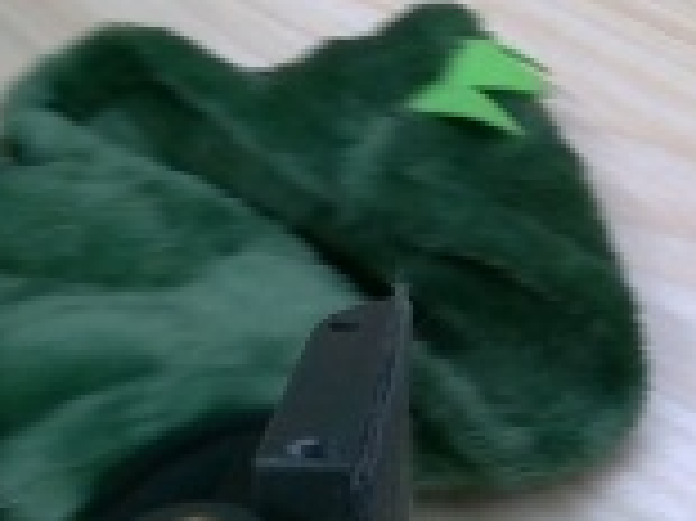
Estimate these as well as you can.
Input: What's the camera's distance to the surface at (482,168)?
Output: 18.3 centimetres
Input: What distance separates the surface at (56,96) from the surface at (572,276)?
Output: 11.5 centimetres
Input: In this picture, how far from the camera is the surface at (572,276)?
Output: 17.8 centimetres
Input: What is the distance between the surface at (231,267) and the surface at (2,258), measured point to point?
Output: 4.2 centimetres
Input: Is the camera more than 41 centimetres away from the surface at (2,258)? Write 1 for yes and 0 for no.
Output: 0
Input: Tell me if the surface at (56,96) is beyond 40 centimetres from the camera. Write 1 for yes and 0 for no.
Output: 0
